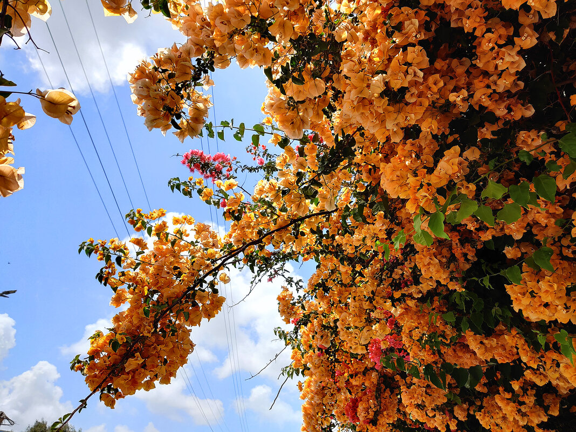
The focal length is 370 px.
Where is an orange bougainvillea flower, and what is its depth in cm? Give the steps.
Pixel: (59, 104)
Endpoints: (36, 91), (75, 112)
Size in pixels = sqrt((75 - 36)^2 + (112 - 91)^2) = 44 px
Real size ≈ 4.2 cm
Distance from the camera = focal length * real size / size in pixels = 370 * 4.2 / 44 = 35.3 cm
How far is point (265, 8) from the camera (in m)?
0.471
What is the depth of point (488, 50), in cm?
51.5
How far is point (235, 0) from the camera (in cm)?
47.1
